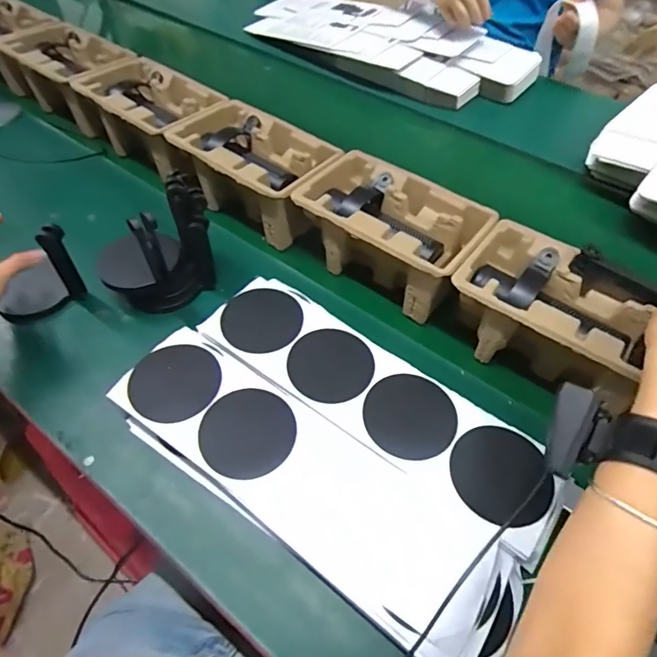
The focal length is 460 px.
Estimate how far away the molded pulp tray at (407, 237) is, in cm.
61.0
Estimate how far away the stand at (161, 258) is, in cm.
55.8
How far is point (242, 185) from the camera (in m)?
0.644
